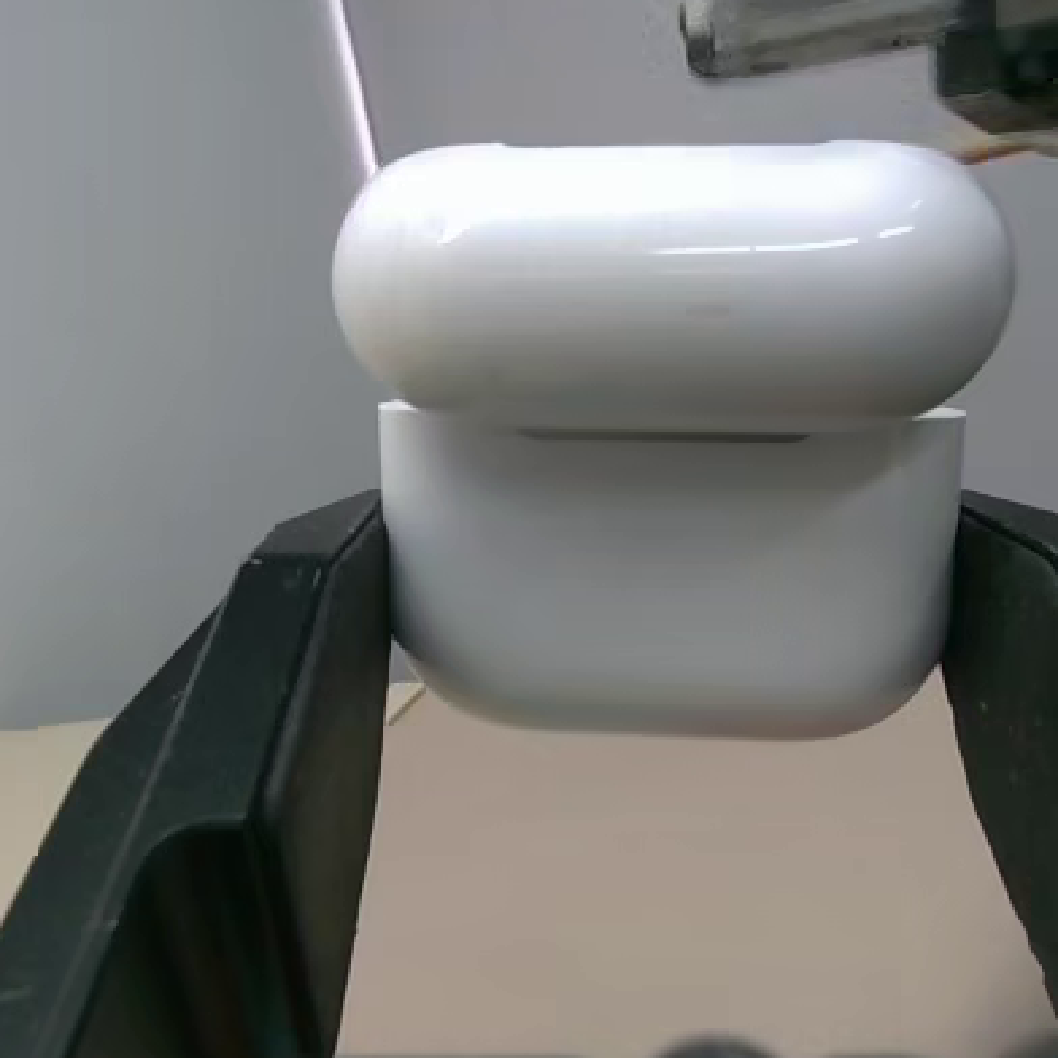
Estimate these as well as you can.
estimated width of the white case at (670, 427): 47 mm
